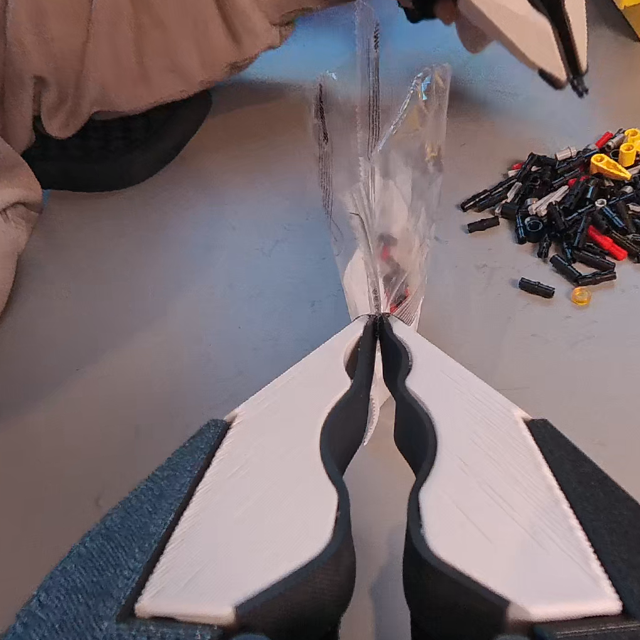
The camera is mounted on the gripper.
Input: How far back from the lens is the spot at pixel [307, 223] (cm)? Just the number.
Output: 30.7
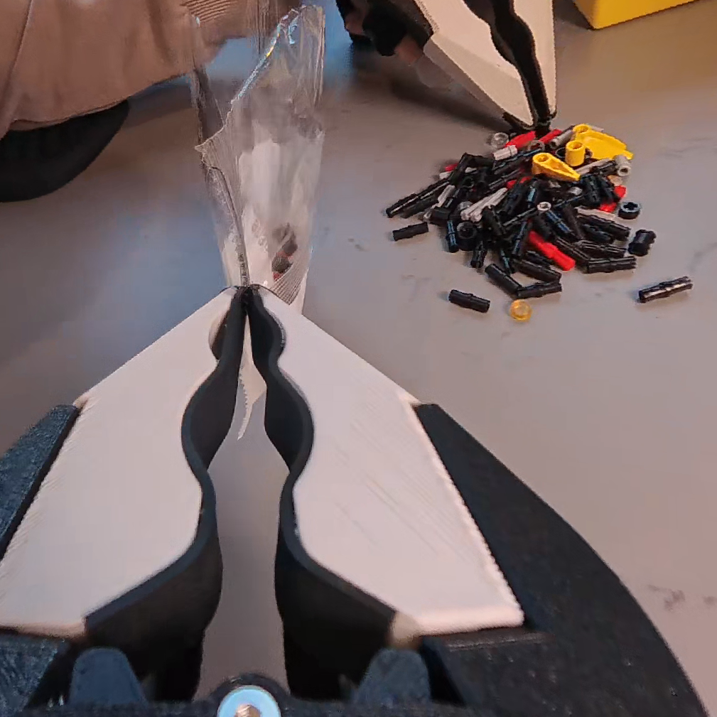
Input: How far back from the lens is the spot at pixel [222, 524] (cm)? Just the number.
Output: 20.6
